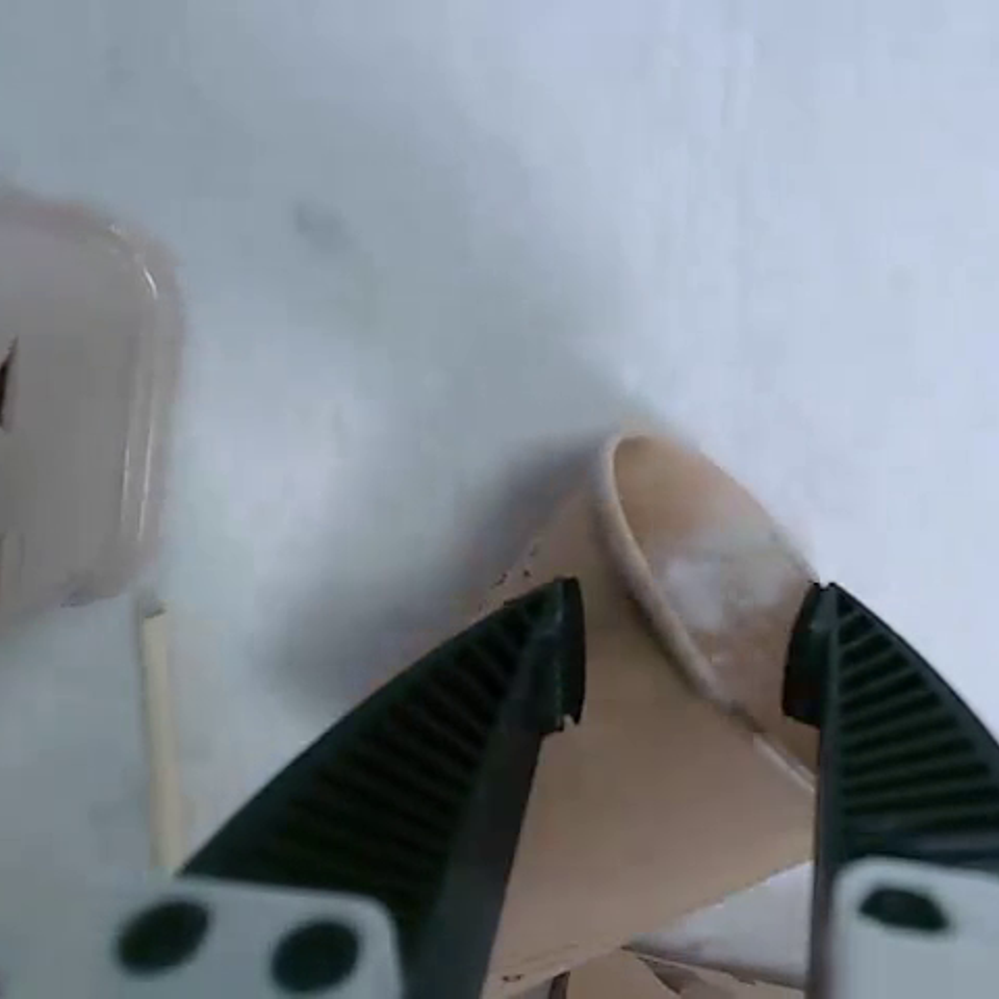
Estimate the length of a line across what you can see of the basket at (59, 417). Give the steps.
Actual size ~ 7.0 cm
Edges: (68, 205), (68, 602)
Size in the image = 602 - 205 = 397 px
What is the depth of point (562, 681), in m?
0.122
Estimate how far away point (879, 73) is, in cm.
15.9
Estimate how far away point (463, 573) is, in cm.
18.7
